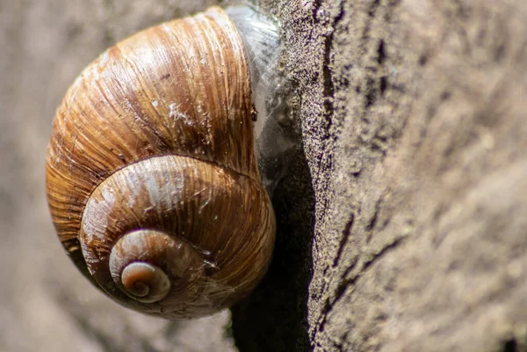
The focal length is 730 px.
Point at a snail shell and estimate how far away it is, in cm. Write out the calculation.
Pixel: (162, 171)
Endpoints: (160, 25), (168, 316)
Apparent size = √((168 - 160)² + (316 - 25)²) = 291 px
True size ≈ 3.6 cm
Distance = focal length · true size / apparent size = 730 · 3.6 / 291 = 9.0 cm
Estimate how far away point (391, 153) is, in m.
0.081
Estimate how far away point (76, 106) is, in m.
0.093
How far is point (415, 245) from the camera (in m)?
0.078
